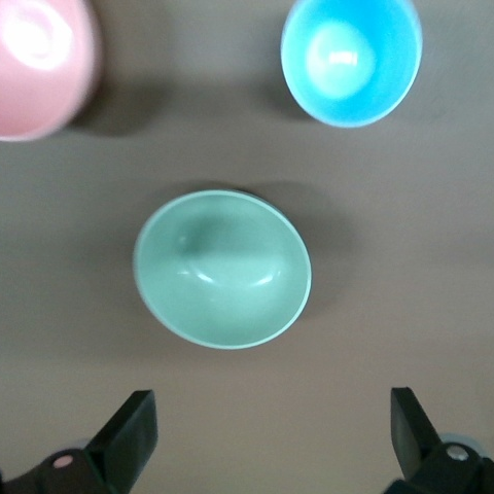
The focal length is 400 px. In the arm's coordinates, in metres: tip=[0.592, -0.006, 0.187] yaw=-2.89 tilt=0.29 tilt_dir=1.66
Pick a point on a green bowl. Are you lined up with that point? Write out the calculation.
Green bowl: at (223, 273)
Spot straight below the gripper: (294, 243)
Offset right in the image: about -0.065 m
Offset up in the image: about -0.038 m
Image right, in the arm's axes = (cos(yaw), sin(yaw)) = (cos(-2.89), sin(-2.89)) = (-0.969, -0.249)
Image up, in the arm's axes = (-sin(yaw), cos(yaw)) = (0.249, -0.969)
Move = offset right * image right + offset up * image up = -0.065 * (-0.969, -0.249) + (-0.038) * (0.249, -0.969) = (0.054, 0.053) m
New position = tip + move = (0.592, -0.006) + (0.054, 0.053) = (0.646, 0.047) m
Length of the move = sqrt(0.054^2 + 0.053^2) = 0.076 m
Lined up (within 0.02 m)? 0.076 >= 0.02, so no
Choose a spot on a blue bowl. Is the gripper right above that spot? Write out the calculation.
Blue bowl: at (350, 51)
Spot straight below the gripper: (294, 243)
Offset right in the image: about 0.042 m
Offset up in the image: about 0.138 m
Image right, in the arm's axes = (cos(yaw), sin(yaw)) = (cos(-2.89), sin(-2.89)) = (-0.969, -0.249)
Image up, in the arm's axes = (-sin(yaw), cos(yaw)) = (0.249, -0.969)
Move = offset right * image right + offset up * image up = 0.042 * (-0.969, -0.249) + 0.138 * (0.249, -0.969) = (-0.006, -0.144) m
New position = tip + move = (0.592, -0.006) + (-0.006, -0.144) = (0.586, -0.150) m
Length of the move = sqrt((-0.006)^2 + (-0.144)^2) = 0.144 m
Lined up (within 0.02 m)? 0.144 >= 0.02, so no
